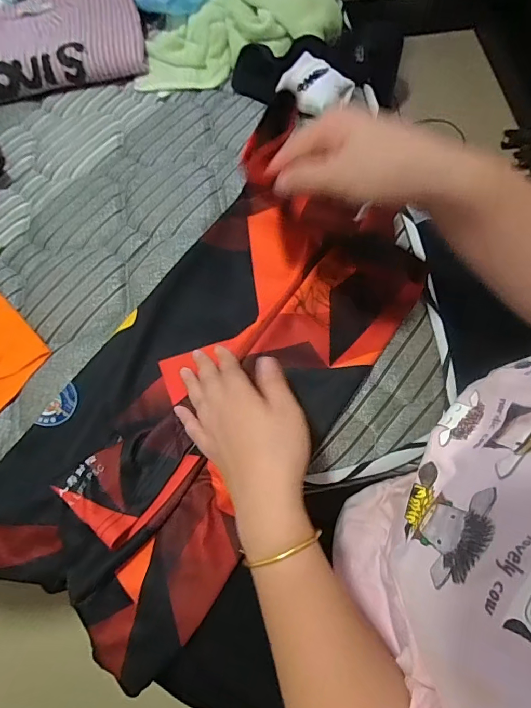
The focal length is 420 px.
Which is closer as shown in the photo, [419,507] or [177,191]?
[419,507]

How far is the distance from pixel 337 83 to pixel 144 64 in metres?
0.283

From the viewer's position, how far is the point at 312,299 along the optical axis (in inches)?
18.37

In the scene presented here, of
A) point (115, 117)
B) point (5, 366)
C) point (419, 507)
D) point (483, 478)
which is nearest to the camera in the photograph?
point (483, 478)

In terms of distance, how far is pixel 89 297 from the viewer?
500 millimetres

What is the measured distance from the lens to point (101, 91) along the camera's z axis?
65.8 cm

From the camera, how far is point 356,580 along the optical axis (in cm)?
38.3

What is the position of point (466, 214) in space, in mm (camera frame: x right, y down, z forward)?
(159, -108, 325)

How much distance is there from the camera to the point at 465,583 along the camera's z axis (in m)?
0.197

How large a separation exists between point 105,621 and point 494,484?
0.350 m

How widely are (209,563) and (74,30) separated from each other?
29.63 inches

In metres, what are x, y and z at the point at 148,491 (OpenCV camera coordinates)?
(-0.111, 0.134, 0.398)

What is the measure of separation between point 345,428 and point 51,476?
0.969ft

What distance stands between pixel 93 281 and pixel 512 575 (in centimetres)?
49.2

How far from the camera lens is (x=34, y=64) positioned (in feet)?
2.073

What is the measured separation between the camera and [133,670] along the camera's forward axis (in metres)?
0.362

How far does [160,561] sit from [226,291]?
288 millimetres

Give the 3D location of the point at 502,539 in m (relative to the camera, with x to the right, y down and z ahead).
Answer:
(0.118, 0.093, 0.195)

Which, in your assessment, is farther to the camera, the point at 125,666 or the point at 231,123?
the point at 231,123

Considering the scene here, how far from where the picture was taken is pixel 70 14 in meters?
0.685

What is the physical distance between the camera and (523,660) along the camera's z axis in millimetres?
149

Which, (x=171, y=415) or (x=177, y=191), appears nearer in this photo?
(x=171, y=415)

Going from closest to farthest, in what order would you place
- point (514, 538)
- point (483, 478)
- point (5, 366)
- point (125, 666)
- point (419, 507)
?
point (514, 538)
point (483, 478)
point (419, 507)
point (125, 666)
point (5, 366)
